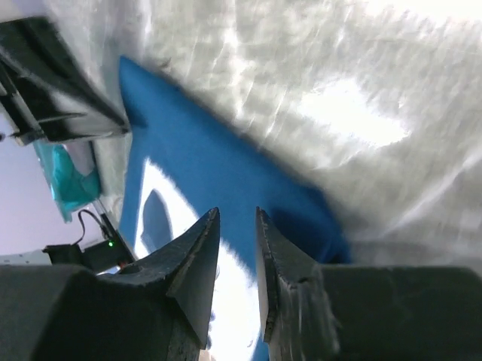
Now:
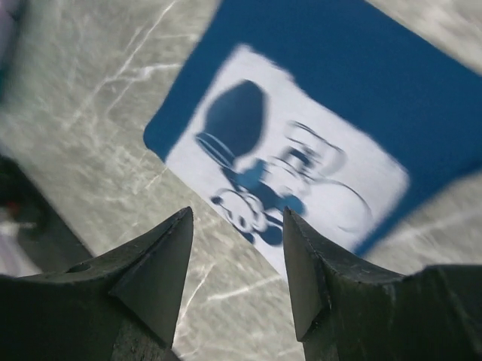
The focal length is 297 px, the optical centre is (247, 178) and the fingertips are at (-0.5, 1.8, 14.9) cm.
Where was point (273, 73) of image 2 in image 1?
[163, 180]
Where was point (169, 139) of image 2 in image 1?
[132, 239]
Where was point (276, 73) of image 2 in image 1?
[164, 180]
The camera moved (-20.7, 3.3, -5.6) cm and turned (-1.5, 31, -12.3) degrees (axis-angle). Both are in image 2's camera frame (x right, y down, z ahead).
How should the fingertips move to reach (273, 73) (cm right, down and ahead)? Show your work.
Same point in image 1: (163, 180)
Lens distortion: small
Corrected for the turn = (163, 180) rotated by (1.5, -31, 12.3) degrees = (-64, 124)
Shift in x = -64 - 273 = -337 px
Pixels from centre = -64 - 247 = -311 px
Depth = (focal length * move right - pixels from centre * move ahead) / shift = (297 * (-20.7) - (-311) * (-5.6)) / (-337) = (-6147.9 - 1741.6) / (-337) = -7889.5 / (-337) = 23.4 cm
Right of the camera = (x - centre x) * depth / focal length = (273 - 247) * 23.4 / 297 = 2.0 cm
Down from the camera = (y - centre y) * depth / focal length = (73 - 178) * 23.4 / 297 = -8.3 cm
From the fingertips = (right, down, depth) - fingertips = (2.0, -8.3, 23.4) - (-0.5, 1.8, 14.9) = (2.5, -10.1, 8.5) cm
Between the fingers? no
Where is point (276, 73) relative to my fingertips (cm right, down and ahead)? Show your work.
Same point in image 1: (164, 180)
Lens distortion: small
Corrected for the turn = (164, 180) rotated by (1.5, -31, 12.3) degrees = (-62, 124)
Shift in x = -62 - 276 = -338 px
Pixels from centre = -62 - 247 = -309 px
Depth = (focal length * move right - pixels from centre * move ahead) / shift = (297 * (-20.7) - (-309) * (-5.6)) / (-338) = (-6147.9 - 1730.4) / (-338) = -7878.3 / (-338) = 23.3 cm
Right of the camera = (x - centre x) * depth / focal length = (276 - 247) * 23.3 / 297 = 2.3 cm
Down from the camera = (y - centre y) * depth / focal length = (73 - 178) * 23.3 / 297 = -8.2 cm
From the fingertips = (right, down, depth) - fingertips = (2.3, -8.2, 23.3) - (-0.5, 1.8, 14.9) = (2.8, -10.0, 8.4) cm
Between the fingers? no
